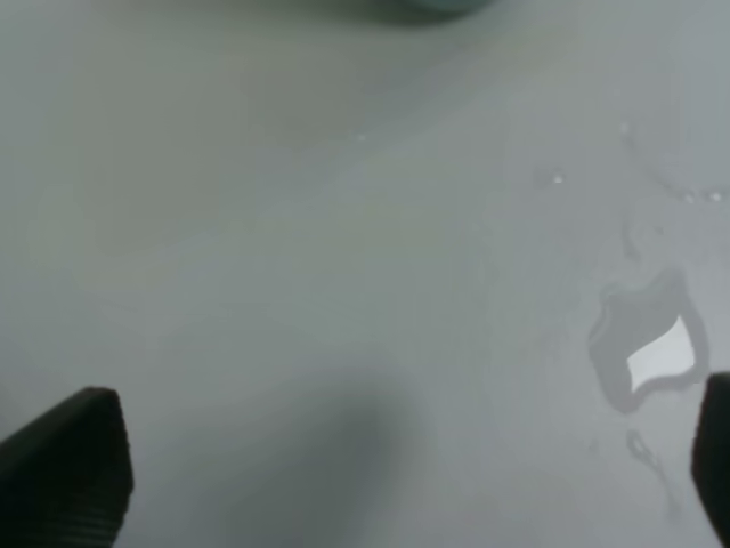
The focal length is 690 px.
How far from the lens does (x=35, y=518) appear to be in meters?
0.08

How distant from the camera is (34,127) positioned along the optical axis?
155 mm

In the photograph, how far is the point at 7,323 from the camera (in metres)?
0.14

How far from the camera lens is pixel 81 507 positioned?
0.09 meters

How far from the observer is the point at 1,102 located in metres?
0.15

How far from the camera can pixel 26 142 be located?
0.15m
